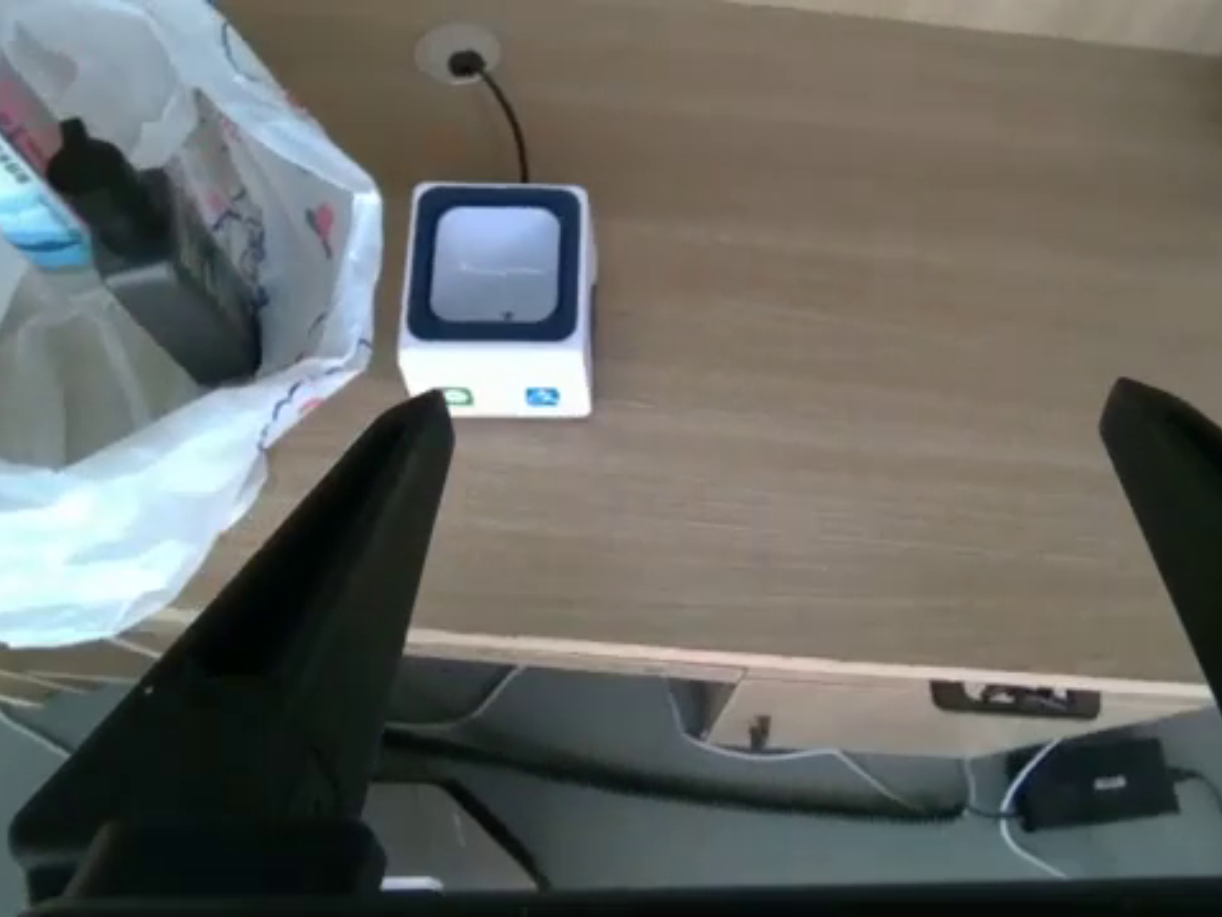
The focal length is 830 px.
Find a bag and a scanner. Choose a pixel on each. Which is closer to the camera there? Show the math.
Bag: pixel (126, 485), depth: about 35.3 cm
Scanner: pixel (497, 291), depth: about 43.3 cm
Comparison: 35.3 < 43.3
Answer: bag
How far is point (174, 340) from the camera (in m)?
0.419
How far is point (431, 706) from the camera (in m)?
1.077
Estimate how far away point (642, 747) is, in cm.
113.0
